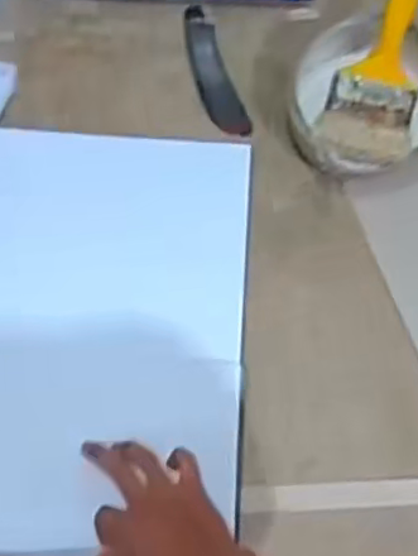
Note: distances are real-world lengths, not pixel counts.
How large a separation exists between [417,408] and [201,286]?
8.53 inches

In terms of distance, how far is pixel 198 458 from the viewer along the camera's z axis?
0.63 meters

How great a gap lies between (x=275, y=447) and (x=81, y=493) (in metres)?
0.18

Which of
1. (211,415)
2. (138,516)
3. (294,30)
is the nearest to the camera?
(138,516)

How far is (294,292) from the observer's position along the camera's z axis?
66.5 centimetres

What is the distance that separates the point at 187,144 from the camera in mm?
705

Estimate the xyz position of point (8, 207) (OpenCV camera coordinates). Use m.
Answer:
(-0.186, -0.065, 0.663)

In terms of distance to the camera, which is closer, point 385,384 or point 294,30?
point 385,384

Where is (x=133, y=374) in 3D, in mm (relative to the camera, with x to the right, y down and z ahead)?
(-68, 87, 647)

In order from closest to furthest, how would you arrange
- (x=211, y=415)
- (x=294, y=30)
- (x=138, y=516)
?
(x=138, y=516) → (x=211, y=415) → (x=294, y=30)

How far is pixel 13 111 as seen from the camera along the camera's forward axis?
71.5 centimetres

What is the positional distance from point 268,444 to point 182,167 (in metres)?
0.27

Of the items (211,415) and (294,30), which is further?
(294,30)

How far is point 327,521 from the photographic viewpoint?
636mm

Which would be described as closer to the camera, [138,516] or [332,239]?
[138,516]

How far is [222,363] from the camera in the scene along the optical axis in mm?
642

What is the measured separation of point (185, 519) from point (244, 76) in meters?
0.42

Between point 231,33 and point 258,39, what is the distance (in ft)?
0.09

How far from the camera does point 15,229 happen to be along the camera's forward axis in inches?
25.94

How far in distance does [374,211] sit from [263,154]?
15.9 cm

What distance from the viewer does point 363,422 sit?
0.64 meters

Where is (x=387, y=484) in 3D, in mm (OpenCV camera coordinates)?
(154, 179, 637)

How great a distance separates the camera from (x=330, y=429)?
644 millimetres
